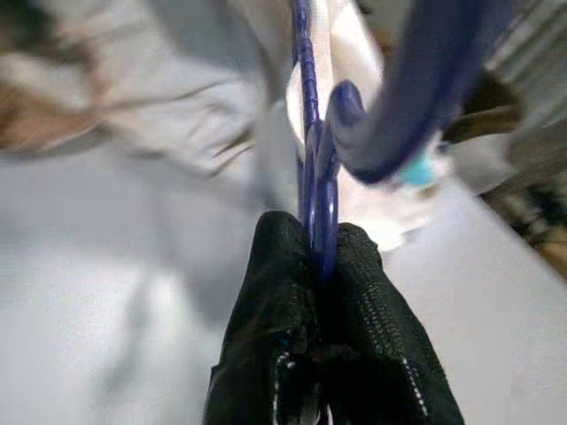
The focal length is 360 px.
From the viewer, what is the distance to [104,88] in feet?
0.725

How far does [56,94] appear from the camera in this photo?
0.208m

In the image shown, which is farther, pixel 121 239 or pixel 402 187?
pixel 402 187

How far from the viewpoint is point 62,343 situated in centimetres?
14.8

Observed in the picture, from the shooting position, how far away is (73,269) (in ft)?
0.554

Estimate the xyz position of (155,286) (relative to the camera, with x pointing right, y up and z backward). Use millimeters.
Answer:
(-65, -39, -184)

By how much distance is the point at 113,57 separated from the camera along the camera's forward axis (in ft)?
0.707

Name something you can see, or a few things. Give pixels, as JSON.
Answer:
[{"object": "blue hanger", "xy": [311, 150]}]

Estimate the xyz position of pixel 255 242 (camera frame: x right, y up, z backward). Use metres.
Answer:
(-0.006, -0.007, -0.080)

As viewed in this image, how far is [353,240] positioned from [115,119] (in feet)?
0.654

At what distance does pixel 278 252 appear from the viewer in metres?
0.072

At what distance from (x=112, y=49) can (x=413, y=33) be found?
217 mm

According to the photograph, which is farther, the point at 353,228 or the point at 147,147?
the point at 147,147

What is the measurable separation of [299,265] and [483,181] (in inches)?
44.24

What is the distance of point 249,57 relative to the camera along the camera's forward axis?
232 mm

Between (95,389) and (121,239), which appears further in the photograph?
(121,239)

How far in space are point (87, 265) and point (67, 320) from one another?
0.029m

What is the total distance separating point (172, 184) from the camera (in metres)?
0.234
